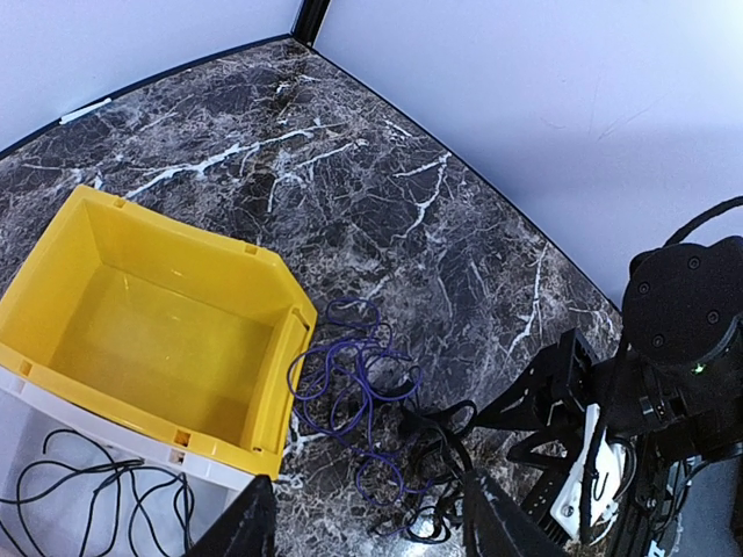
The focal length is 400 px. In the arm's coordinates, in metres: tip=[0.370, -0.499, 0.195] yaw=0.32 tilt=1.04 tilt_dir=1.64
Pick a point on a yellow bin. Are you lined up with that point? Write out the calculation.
Yellow bin: at (166, 325)
Spot straight below the gripper: (268, 499)
Offset right in the image ~ -0.084 m
Offset up in the image ~ 0.110 m
Image right, in the arm's axes = (cos(yaw), sin(yaw)) = (cos(0.32), sin(0.32)) = (0.949, 0.315)
Image up, in the arm's axes = (-sin(yaw), cos(yaw)) = (-0.315, 0.949)
Move = offset right * image right + offset up * image up = -0.084 * (0.949, 0.315) + 0.110 * (-0.315, 0.949) = (-0.114, 0.078) m
Target = tip + move = (0.370, -0.499) + (-0.114, 0.078) = (0.256, -0.421) m
Length of the move = sqrt((-0.114)**2 + 0.078**2) = 0.138 m
Lined up (within 0.02 m)? 0.138 >= 0.02, so no
